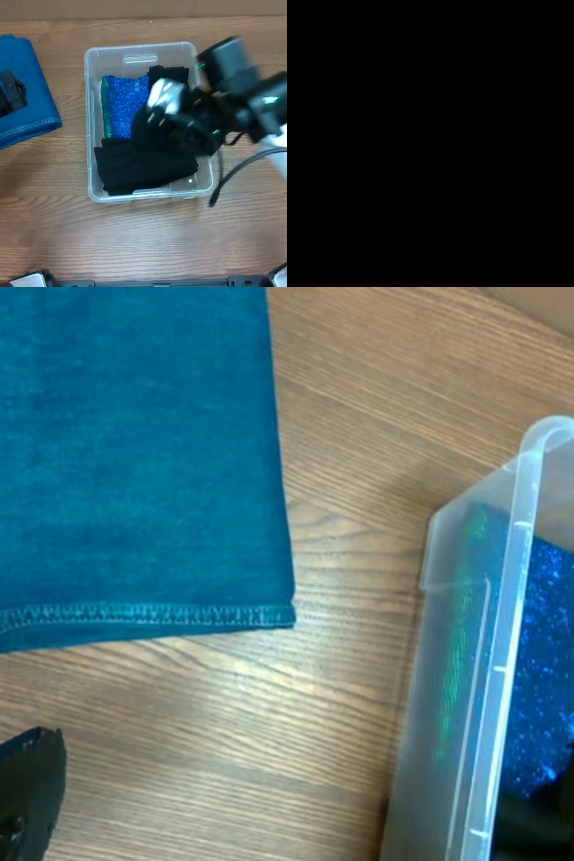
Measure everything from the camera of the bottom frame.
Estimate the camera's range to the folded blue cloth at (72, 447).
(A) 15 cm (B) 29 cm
(B) 29 cm
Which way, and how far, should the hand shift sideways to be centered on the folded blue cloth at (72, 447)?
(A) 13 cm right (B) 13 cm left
(B) 13 cm left
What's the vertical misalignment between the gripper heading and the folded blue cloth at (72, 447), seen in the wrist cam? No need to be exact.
1 cm up
